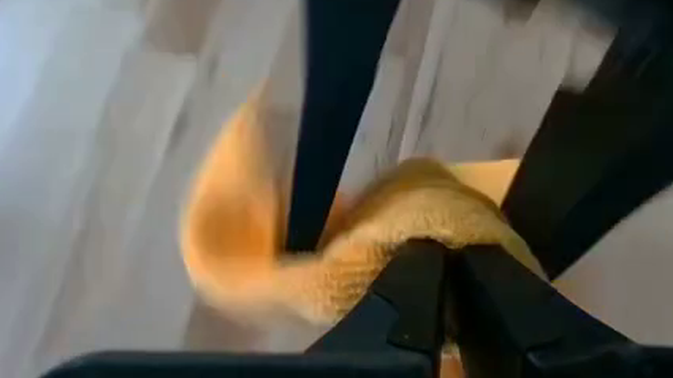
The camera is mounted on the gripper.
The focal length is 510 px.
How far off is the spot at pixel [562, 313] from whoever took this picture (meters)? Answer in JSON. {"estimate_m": 0.065}
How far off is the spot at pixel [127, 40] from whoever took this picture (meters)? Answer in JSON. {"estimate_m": 0.326}
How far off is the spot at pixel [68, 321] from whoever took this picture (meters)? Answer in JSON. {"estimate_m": 0.291}
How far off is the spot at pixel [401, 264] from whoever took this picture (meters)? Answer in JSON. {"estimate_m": 0.085}
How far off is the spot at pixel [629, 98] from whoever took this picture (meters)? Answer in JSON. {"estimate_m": 0.102}
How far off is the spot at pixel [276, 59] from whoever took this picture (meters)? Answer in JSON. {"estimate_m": 0.314}
